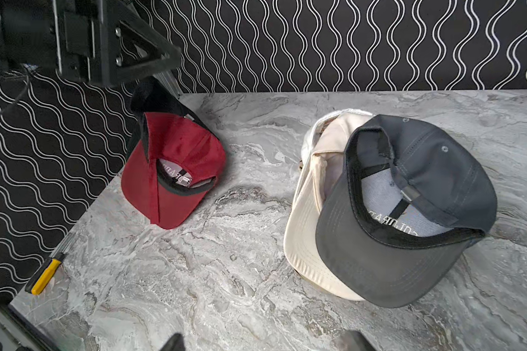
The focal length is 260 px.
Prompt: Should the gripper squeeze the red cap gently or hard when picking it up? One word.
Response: Gently

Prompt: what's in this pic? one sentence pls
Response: Several baseball caps and a yellow-and-black handled tool lie on a grey marbled surface with wavy-patterned dark panels behind.

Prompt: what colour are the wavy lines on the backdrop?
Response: White

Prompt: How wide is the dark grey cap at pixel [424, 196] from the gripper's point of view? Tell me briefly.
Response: About 233 mm.

